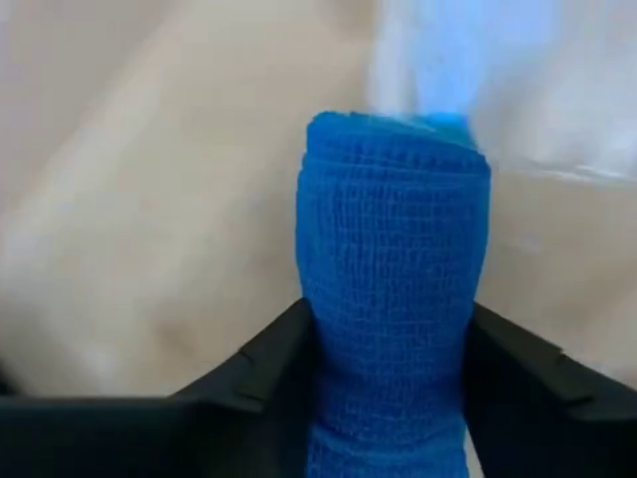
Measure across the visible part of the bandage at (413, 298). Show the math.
Actual size ≈ 3.5 cm
Edges: (303, 293), (473, 301)
Size in the image = sqrt((473 - 303)^2 + (301 - 293)^2) = 170 px
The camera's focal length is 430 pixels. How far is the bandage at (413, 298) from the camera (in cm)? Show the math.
Depth = focal length * actual size / size in the image = 430 * 3.5 / 170 = 8.9 cm
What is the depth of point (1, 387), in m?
0.15
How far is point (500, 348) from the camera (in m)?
0.07
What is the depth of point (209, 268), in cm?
13.5
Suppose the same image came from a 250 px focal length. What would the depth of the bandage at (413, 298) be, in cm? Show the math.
Depth = focal length * actual size / size in the image = 250 * 3.5 / 170 = 5.1 cm
